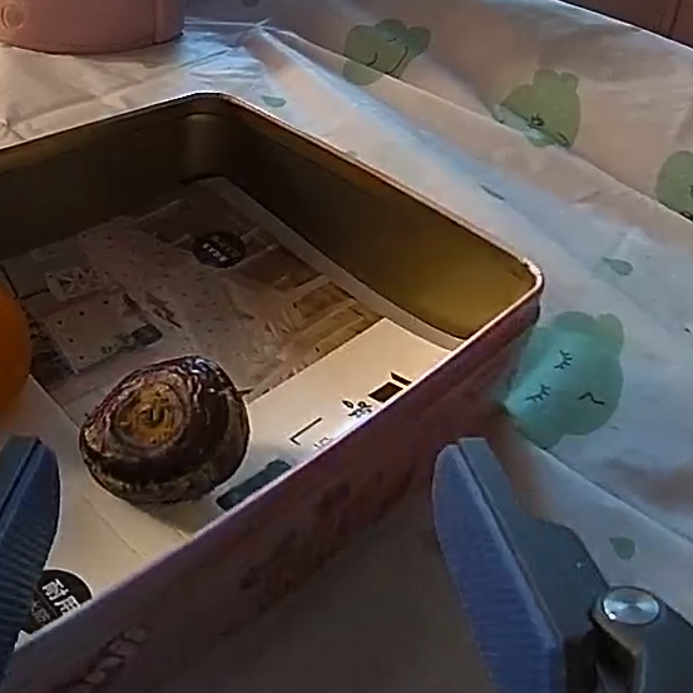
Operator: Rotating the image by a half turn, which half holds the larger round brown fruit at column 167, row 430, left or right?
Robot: right
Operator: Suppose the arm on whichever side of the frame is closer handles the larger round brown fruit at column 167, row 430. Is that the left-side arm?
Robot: yes
